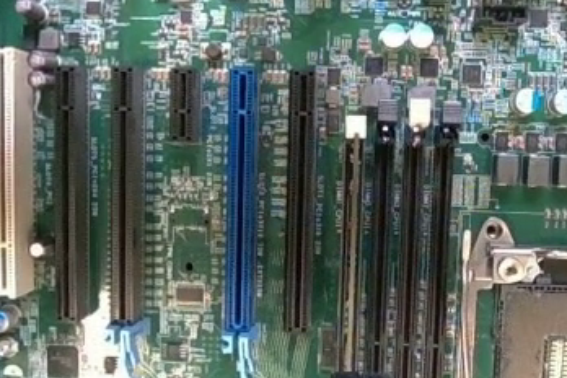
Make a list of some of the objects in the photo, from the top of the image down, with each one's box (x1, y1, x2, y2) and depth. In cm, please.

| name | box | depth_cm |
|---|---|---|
| black expansion slot | [109, 67, 145, 324] | 21.8 |
| black expansion slot | [54, 67, 91, 323] | 21.9 |
| black expansion slot | [284, 70, 318, 332] | 21.6 |
| cylindrical capacitor | [510, 88, 536, 117] | 21.2 |
| black memory slot | [365, 122, 396, 373] | 21.7 |
| black memory slot | [339, 137, 365, 371] | 22.1 |

